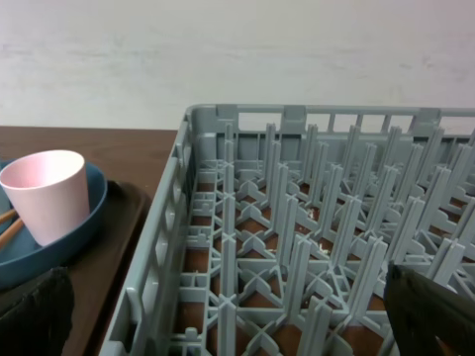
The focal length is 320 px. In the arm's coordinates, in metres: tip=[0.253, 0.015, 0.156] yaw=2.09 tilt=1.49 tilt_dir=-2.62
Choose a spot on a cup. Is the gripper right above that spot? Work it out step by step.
Cup: pixel (58, 199)
Where the gripper would land: below the image
Gap right in the image ≈ -0.153 m
Gap up in the image ≈ 0.180 m
Image right, in the arm's axes = (cos(yaw), sin(yaw)) = (cos(2.09), sin(2.09)) = (-0.496, 0.868)
Image up, in the arm's axes = (-sin(yaw), cos(yaw)) = (-0.868, -0.496)
Move = gap right · image right + gap up · image up = -0.153 · (-0.496, 0.868) + 0.180 · (-0.868, -0.496) = (-0.080, -0.222) m
Target = tip + move = (0.253, 0.015) + (-0.080, -0.222) = (0.173, -0.207) m
Length of the move = √((-0.080)² + (-0.222)²) = 0.236 m
Lined up (within 0.02 m)? 0.236 ≥ 0.02, so no
